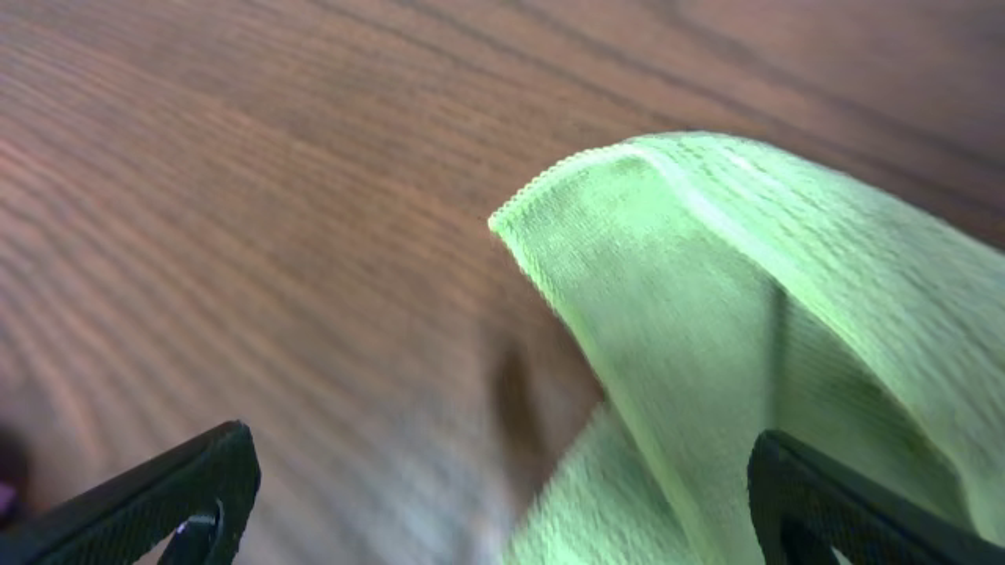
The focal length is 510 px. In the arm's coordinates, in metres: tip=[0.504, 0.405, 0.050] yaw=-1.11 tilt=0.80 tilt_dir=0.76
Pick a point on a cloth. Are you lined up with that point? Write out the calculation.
Cloth: pixel (773, 300)
Where the gripper would land if it went straight down: (551, 463)
Error right in the picture ≈ 0.062 m
Error up in the picture ≈ 0.043 m
Picture right, in the arm's axes = (cos(yaw), sin(yaw)) = (cos(-1.11), sin(-1.11)) = (0.445, -0.896)
Picture up, in the arm's axes = (-sin(yaw), cos(yaw)) = (0.896, 0.445)
Move = error right * picture right + error up * picture up = 0.062 * (0.445, -0.896) + 0.043 * (0.896, 0.445) = (0.066, -0.036) m
Goal = tip + move = (0.504, 0.405) + (0.066, -0.036) = (0.570, 0.369) m
Length of the move = sqrt(0.066^2 + (-0.036)^2) = 0.075 m
Lined up (within 0.02 m)? 0.075 >= 0.02, so no
